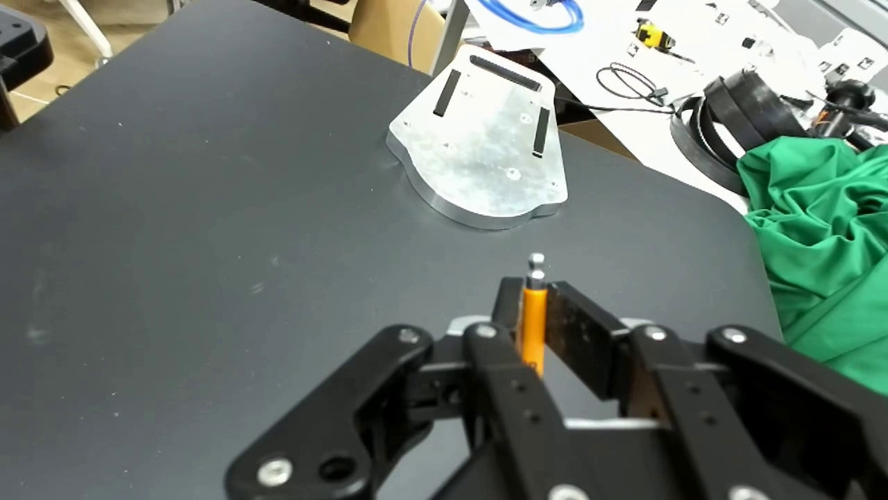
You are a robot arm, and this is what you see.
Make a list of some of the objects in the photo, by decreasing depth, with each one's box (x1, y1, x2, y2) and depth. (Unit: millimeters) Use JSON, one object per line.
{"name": "black cable", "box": [554, 62, 675, 115], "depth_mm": 792}
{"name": "green cloth", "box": [737, 138, 888, 395], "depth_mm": 592}
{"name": "silver metal plate", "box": [386, 45, 567, 229], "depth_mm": 509}

